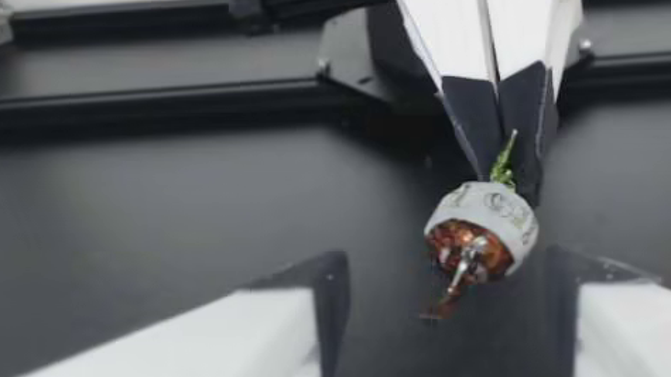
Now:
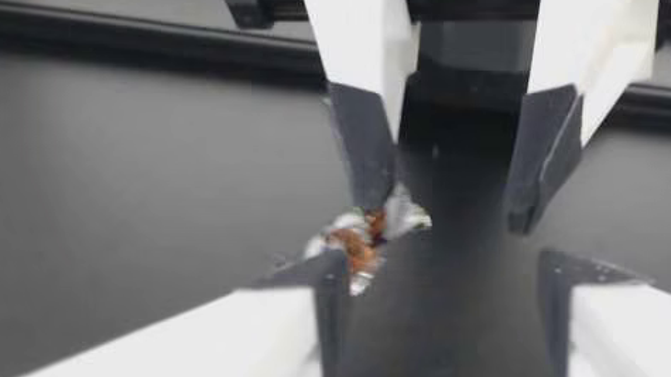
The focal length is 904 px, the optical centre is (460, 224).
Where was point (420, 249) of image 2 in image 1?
[428, 259]
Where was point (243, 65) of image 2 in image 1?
[235, 115]
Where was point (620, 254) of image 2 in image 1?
[622, 226]
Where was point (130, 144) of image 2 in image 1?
[141, 213]
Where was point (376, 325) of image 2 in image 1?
[397, 340]
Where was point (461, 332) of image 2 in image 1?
[478, 331]
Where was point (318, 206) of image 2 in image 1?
[326, 237]
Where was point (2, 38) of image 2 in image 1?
[6, 135]
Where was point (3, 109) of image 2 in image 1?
[19, 203]
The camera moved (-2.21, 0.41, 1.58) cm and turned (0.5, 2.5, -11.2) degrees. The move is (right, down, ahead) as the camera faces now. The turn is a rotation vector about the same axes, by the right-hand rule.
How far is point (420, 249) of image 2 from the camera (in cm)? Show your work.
In image 1: (428, 259)
Lens distortion: small
Corrected for the turn = (428, 259) rotated by (-0.5, -2.5, 11.2) degrees = (382, 256)
Parallax in x = 382 - 420 = -38 px
Pixels from centre = 382 - 460 = -78 px
Depth = (focal length * move right - pixels from centre * move ahead) / parallax = (904 * (-2.21) - (-78) * 1.58) / (-38) = (-1997.84 - (-123.24)) / (-38) = -1874.6 / (-38) = 49.3 cm
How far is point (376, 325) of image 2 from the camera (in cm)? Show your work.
In image 1: (397, 340)
Lens distortion: small
Corrected for the turn = (397, 340) rotated by (-0.5, -2.5, 11.2) degrees = (335, 330)
Parallax in x = 335 - 376 = -41 px
Pixels from centre = 335 - 460 = -125 px
Depth = (focal length * move right - pixels from centre * move ahead) / parallax = (904 * (-2.21) - (-125) * 1.58) / (-41) = (-1997.84 - (-197.5)) / (-41) = -1800.34 / (-41) = 43.9 cm
